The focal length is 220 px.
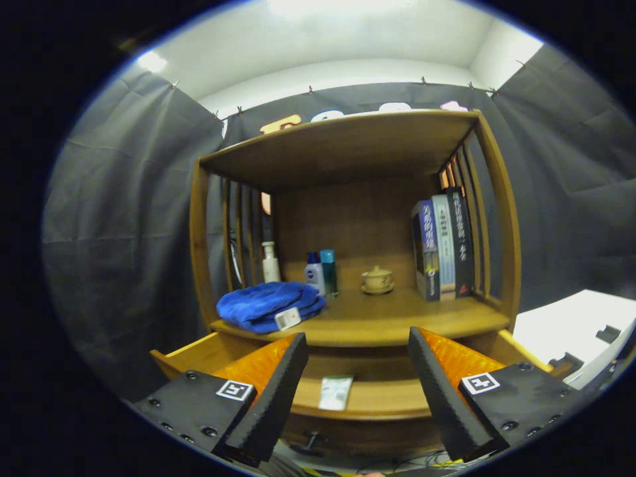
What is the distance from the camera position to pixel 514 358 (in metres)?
0.144

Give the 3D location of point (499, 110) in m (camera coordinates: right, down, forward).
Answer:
(1.204, -1.095, 0.847)

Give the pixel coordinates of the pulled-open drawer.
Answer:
(350, 397)

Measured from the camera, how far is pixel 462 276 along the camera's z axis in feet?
1.268

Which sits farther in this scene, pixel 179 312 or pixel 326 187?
pixel 179 312

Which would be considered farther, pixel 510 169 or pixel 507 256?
pixel 510 169

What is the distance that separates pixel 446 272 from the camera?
1.313ft

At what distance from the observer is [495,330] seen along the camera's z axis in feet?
0.711

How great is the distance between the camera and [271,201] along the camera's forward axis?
0.731 metres

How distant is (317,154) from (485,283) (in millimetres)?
475

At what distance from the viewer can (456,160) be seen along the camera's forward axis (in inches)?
16.67

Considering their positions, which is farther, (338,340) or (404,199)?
(404,199)

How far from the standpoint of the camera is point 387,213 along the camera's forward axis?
0.631m

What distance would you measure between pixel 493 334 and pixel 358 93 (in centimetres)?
161.9

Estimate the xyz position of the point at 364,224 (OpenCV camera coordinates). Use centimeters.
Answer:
(14.0, -4.8, 65.3)

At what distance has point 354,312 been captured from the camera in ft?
1.416

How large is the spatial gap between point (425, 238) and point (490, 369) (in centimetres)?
39.9

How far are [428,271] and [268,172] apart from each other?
479 millimetres
